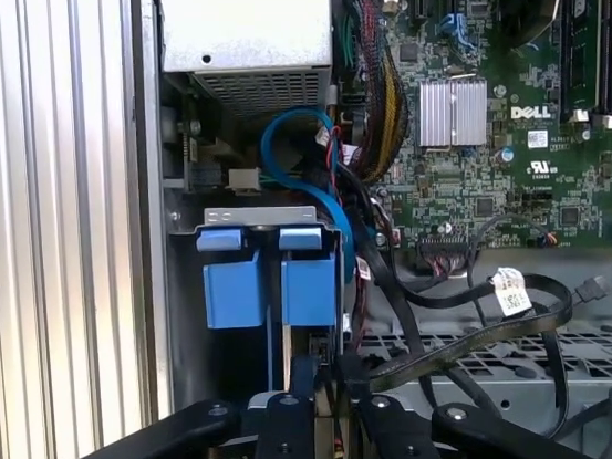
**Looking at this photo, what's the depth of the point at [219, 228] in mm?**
173 mm

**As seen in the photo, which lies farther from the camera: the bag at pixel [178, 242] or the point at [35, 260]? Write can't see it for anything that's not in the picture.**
can't see it

